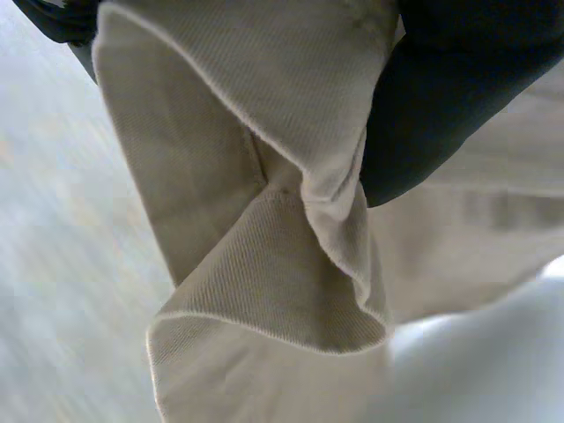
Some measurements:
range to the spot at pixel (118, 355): 0.517 m
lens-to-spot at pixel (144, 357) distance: 0.518 m
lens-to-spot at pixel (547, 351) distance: 0.360 m
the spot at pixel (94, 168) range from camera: 0.531 m
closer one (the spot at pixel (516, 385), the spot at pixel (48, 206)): The spot at pixel (516, 385)
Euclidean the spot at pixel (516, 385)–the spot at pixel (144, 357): 0.481 m
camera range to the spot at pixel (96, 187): 0.530 m
